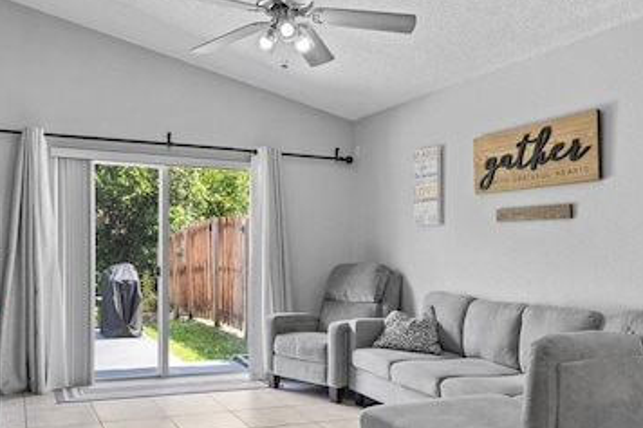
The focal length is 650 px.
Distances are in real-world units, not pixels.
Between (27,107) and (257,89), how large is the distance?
2.08m

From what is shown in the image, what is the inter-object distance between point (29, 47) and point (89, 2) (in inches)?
30.2

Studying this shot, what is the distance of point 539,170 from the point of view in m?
4.41

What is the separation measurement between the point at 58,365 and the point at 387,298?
2875 mm

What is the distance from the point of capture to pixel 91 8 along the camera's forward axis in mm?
5053

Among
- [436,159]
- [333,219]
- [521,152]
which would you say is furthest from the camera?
[333,219]

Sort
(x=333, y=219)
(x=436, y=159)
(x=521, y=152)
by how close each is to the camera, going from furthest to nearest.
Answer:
(x=333, y=219) → (x=436, y=159) → (x=521, y=152)

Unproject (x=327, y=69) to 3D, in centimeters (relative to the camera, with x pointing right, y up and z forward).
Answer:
(4, 118, 537)

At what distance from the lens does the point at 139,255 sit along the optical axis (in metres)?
5.80

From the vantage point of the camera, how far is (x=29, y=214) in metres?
5.09

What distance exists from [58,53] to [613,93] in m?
4.23

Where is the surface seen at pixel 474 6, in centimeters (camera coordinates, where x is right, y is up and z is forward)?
(90, 123, 399)

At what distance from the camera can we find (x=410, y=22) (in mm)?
3134

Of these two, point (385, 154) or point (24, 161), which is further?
point (385, 154)

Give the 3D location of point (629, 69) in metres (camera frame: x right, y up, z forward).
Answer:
(1.73, 0.81, 3.84)

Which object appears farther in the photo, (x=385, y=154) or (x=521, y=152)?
(x=385, y=154)

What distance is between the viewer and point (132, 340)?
230 inches

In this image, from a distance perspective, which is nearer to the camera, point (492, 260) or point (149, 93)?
point (492, 260)

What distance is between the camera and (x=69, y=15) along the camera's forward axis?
5.31 meters

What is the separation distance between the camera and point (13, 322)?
5.07 meters

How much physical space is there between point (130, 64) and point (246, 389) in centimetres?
303

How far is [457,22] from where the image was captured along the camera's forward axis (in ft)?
13.8

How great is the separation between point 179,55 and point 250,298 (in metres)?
2.32
